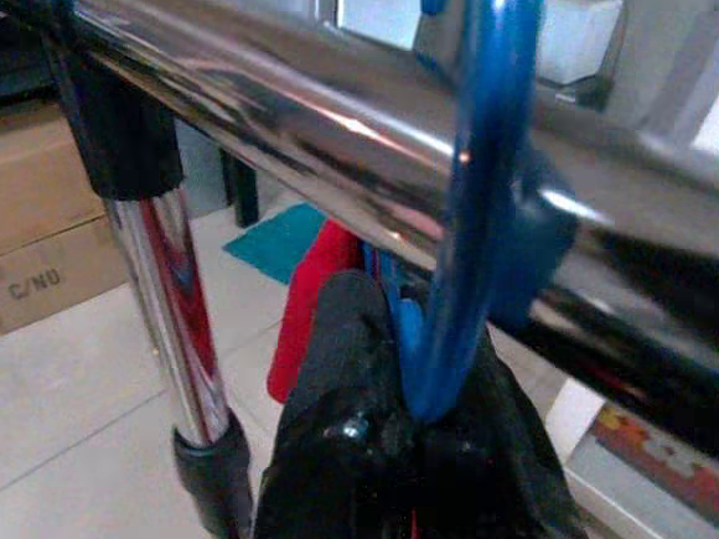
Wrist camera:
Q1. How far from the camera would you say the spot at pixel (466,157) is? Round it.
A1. 0.06 m

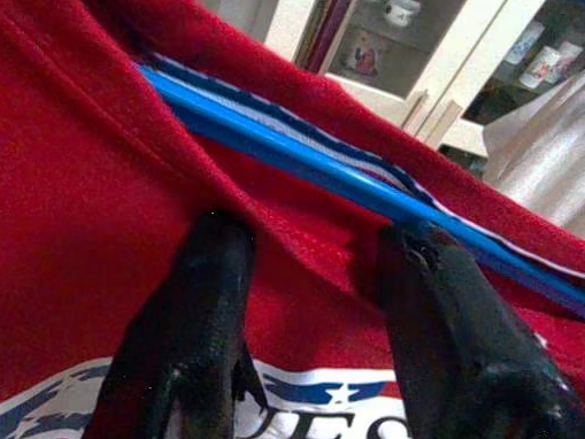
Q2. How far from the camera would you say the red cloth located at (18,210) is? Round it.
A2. 0.09 m

